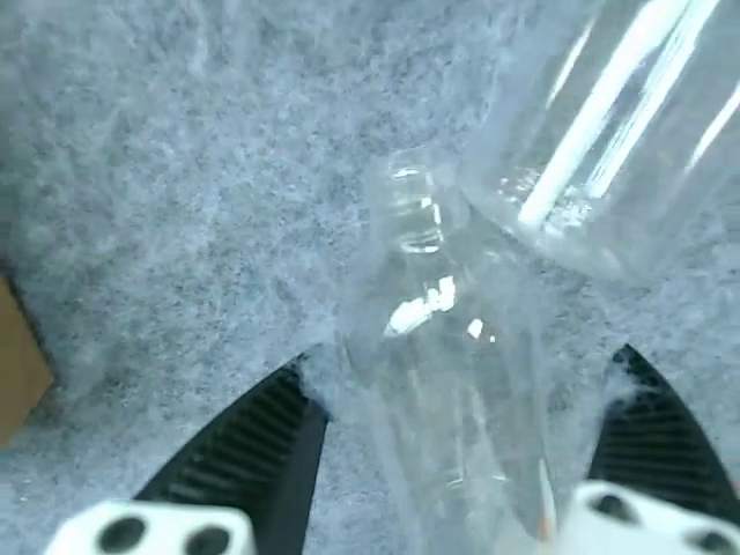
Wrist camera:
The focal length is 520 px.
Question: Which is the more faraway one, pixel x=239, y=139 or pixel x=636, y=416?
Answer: Pixel x=239, y=139.

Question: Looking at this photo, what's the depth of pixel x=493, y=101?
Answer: About 11.5 cm.

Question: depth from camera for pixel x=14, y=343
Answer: About 13.2 cm.

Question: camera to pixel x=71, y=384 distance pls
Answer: About 15.2 cm.

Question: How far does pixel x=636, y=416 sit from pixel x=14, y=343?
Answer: About 14.2 cm.

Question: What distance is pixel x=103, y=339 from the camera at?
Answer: About 14.5 cm.

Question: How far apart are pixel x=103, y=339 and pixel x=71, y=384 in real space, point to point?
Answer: About 2.0 cm.

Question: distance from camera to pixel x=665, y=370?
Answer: About 14.7 cm.

